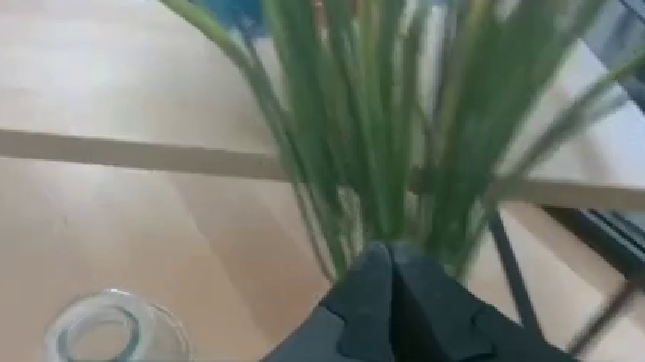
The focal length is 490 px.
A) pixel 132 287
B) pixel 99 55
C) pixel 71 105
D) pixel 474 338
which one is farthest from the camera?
pixel 132 287

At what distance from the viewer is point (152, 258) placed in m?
0.304

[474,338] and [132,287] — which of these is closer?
[474,338]

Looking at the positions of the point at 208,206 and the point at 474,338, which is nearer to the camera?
the point at 474,338

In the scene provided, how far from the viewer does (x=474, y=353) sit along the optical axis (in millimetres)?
61

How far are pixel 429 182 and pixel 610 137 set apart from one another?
0.339 ft

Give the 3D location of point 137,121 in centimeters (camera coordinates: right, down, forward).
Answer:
(-6.3, -2.0, 17.0)

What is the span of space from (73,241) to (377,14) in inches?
9.94

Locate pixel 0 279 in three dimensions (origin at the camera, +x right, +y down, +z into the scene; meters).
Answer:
(-0.182, 0.056, 0.279)

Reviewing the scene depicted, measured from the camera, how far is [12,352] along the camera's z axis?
9.83 inches

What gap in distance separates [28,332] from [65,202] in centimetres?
9.6

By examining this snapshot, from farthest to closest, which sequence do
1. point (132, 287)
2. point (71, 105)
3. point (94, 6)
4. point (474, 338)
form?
point (132, 287)
point (94, 6)
point (71, 105)
point (474, 338)

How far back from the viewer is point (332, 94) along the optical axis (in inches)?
5.70

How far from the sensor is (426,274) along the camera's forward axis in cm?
8.8

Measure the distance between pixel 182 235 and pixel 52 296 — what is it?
81 millimetres

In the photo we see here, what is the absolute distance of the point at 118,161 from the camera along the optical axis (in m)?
0.166

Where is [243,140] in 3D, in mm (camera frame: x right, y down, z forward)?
(-27, -14, 170)

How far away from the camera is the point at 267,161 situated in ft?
0.549

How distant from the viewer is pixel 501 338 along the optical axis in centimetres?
6.5

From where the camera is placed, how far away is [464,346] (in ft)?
0.207

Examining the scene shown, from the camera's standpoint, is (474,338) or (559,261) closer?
(474,338)

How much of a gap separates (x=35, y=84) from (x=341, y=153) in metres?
0.115

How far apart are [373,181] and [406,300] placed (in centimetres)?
7.2
